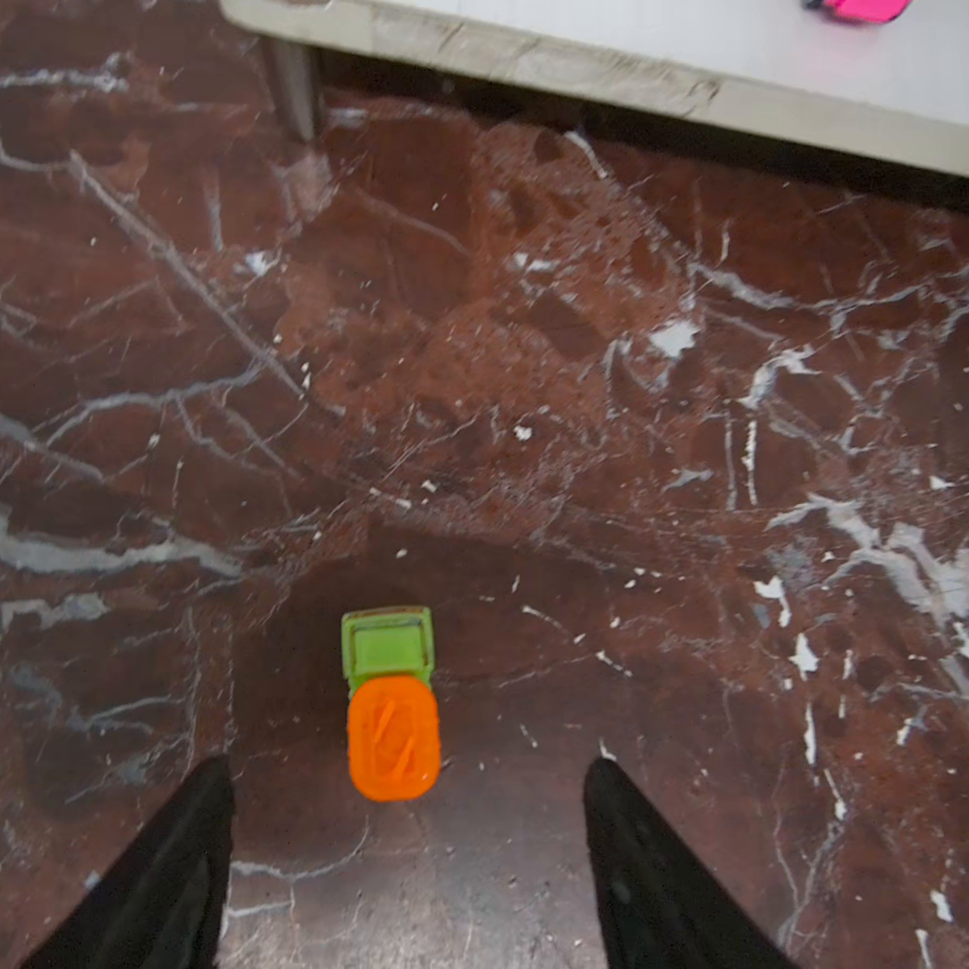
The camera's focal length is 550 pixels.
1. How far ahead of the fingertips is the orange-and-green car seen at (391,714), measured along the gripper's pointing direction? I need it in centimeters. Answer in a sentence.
Along the gripper's pointing direction, the orange-and-green car seen at (391,714) lies ahead of the fingertips by 4.6cm.
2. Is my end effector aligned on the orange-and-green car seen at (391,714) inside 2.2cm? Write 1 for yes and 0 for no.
0
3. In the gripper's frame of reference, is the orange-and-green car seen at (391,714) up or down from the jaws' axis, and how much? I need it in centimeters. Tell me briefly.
It's 3.2cm down.
